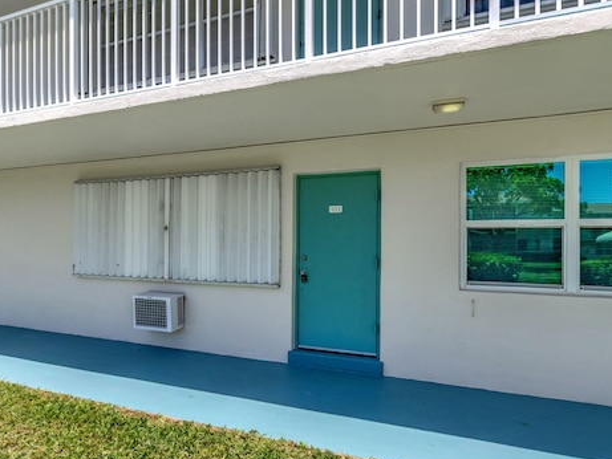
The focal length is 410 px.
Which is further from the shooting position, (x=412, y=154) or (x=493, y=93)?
(x=412, y=154)

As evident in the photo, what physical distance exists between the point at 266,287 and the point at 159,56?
3.71 meters

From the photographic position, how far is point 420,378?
470 cm

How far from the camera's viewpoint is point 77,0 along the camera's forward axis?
16.0ft

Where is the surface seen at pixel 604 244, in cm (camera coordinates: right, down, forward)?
(299, 16, 425)

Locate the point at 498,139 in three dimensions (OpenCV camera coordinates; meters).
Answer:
(2.05, -0.95, 4.53)

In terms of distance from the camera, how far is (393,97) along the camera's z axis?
3.82 meters

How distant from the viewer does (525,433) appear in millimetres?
3516

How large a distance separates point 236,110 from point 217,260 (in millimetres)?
2269

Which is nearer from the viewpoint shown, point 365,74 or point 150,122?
point 365,74

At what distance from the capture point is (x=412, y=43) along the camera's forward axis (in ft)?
10.2

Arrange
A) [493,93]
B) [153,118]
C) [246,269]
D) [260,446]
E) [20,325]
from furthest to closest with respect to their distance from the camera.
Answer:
1. [20,325]
2. [246,269]
3. [153,118]
4. [493,93]
5. [260,446]

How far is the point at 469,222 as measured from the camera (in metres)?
4.64

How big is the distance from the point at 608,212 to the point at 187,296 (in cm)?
514

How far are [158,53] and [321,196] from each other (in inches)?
128

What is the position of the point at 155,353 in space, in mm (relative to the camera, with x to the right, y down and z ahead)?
(-2156, 1782, 5696)

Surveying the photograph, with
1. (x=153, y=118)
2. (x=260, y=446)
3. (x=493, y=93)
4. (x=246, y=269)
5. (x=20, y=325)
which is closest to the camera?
(x=260, y=446)

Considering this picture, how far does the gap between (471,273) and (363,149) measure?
1.91 m

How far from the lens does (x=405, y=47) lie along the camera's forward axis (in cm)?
307

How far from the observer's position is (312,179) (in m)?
5.36

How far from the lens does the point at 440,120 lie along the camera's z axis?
4465 mm

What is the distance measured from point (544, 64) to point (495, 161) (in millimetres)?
1525

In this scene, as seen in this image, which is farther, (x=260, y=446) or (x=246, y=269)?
(x=246, y=269)
